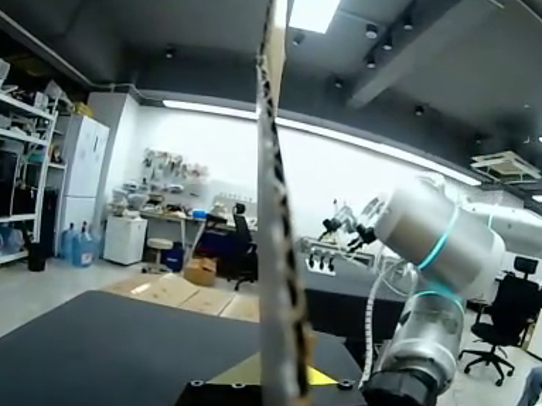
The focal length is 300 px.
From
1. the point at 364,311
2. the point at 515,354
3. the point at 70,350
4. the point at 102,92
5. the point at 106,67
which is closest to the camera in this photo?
the point at 70,350

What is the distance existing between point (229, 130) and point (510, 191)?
6.00 metres

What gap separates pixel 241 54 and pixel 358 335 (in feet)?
13.87

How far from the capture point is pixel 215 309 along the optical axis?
55.67 inches

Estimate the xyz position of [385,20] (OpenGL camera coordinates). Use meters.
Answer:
(1.201, 2.017, -2.618)

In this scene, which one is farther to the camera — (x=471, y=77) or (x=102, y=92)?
(x=102, y=92)

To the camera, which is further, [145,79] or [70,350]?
[145,79]

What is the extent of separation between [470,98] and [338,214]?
321.7cm

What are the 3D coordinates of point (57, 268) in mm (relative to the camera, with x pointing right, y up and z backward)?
(-2474, -654, -2750)

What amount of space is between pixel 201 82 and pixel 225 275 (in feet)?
10.00

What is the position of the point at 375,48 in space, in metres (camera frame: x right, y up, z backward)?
(1.273, 1.966, -3.216)

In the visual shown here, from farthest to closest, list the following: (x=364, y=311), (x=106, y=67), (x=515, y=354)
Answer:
1. (x=106, y=67)
2. (x=515, y=354)
3. (x=364, y=311)

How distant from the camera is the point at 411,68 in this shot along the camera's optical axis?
2845 mm

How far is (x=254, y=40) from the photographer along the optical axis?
3704 mm

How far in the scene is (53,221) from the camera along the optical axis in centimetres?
305.4

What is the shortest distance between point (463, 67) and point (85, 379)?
421.7 cm

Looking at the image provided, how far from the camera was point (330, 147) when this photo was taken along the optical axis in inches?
203.13

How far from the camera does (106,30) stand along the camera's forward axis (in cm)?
337.1

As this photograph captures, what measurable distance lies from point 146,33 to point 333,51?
8.708ft

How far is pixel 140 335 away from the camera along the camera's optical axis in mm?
503

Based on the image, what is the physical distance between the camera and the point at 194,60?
4478mm

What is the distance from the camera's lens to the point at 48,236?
116.64 inches

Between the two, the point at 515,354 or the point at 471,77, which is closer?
the point at 515,354
